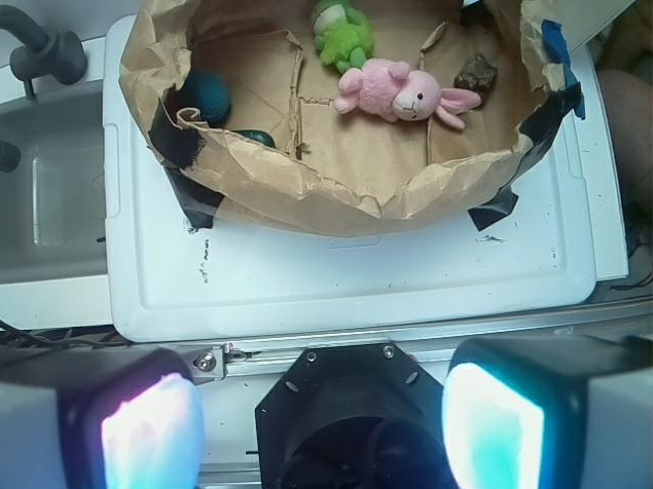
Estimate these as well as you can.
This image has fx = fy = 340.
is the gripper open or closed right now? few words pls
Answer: wide open
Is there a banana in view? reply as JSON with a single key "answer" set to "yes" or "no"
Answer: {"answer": "no"}
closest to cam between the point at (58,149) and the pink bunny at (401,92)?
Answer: The pink bunny at (401,92)
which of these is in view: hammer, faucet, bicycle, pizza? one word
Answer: faucet
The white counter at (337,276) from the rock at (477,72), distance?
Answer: 19.6cm
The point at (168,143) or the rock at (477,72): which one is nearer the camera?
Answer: The point at (168,143)
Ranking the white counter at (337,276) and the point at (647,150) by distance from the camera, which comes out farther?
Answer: The point at (647,150)
